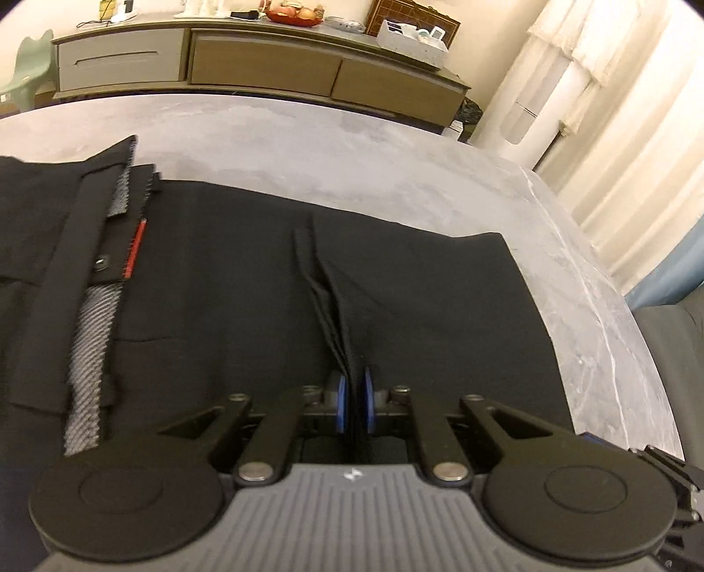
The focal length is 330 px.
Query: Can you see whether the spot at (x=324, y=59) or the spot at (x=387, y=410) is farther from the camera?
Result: The spot at (x=324, y=59).
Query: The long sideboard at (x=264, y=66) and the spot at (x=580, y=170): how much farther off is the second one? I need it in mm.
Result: ~328 millimetres.
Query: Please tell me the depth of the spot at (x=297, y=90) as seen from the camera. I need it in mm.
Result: ~1030 millimetres.
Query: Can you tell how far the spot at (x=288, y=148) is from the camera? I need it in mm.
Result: ~292 millimetres.
